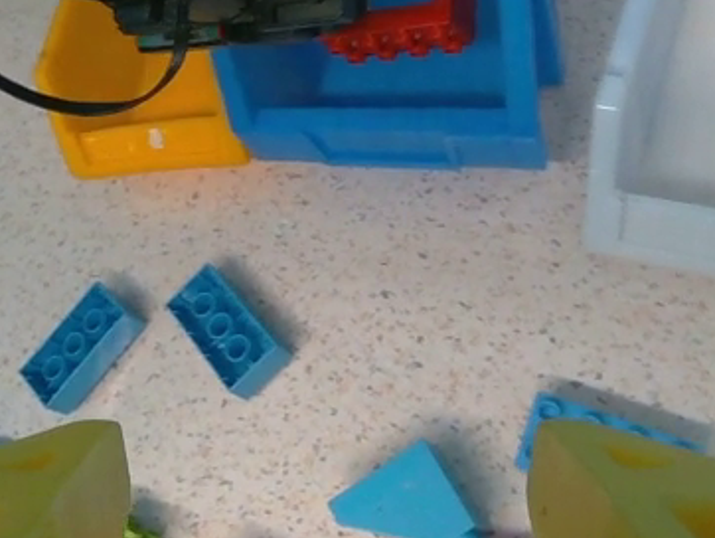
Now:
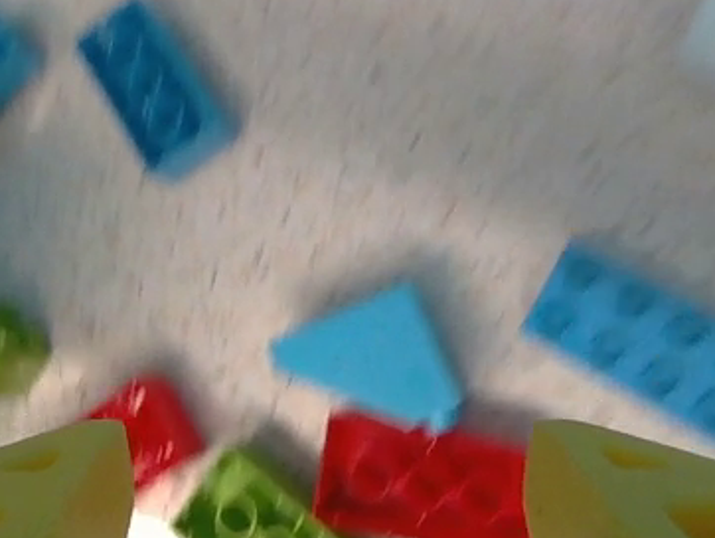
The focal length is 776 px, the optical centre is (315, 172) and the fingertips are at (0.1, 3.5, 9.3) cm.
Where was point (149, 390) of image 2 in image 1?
out of view
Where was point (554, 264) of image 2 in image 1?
[537, 413]
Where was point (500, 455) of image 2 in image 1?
out of view
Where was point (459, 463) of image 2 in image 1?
out of view
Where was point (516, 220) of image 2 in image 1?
[504, 385]
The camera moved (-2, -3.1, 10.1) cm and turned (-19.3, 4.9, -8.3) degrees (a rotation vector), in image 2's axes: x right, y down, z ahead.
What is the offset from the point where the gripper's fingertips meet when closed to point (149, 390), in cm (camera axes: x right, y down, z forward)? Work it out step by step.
Same point in image 1: out of view, so can't triangulate
Estimated depth ≈ 25.4 cm
Right of the camera = (x − centre x) × depth / focal length = (149 − 315) × 25.4 / 776 = -5.4 cm
Down from the camera = (y − centre y) × depth / focal length = (390 − 172) × 25.4 / 776 = 7.1 cm
Offset = (right, down, depth) − fingertips = (-5.4, 7.1, 25.4) − (0.1, 3.5, 9.3) = (-5.5, 3.6, 16.1) cm
Would closing now pinch that exact spot? no
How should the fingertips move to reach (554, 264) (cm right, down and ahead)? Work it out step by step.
Same point in image 1: (537, 413)
Lens distortion: small
Corrected for the turn = (537, 413) rotated by (19.3, -4.9, 8.3) degrees = (441, 166)
Parallax in x = 441 − 554 = -113 px
Pixels from centre = 441 − 315 = 126 px
Depth = (focal length × move right − pixels from centre × move ahead) / parallax = (776 × (-2) − 126 × 10.1) / (-113) = (-1552 − 1272.6) / (-113) = -2824.6 / (-113) = 25.0 cm
Right of the camera = (x − centre x) × depth / focal length = (554 − 315) × 25.0 / 776 = 7.7 cm
Down from the camera = (y − centre y) × depth / focal length = (264 − 172) × 25.0 / 776 = 3.0 cm
Offset = (right, down, depth) − fingertips = (7.7, 3.0, 25.0) − (0.1, 3.5, 9.3) = (7.6, -0.5, 15.7) cm
Would closing now pinch that exact spot? no
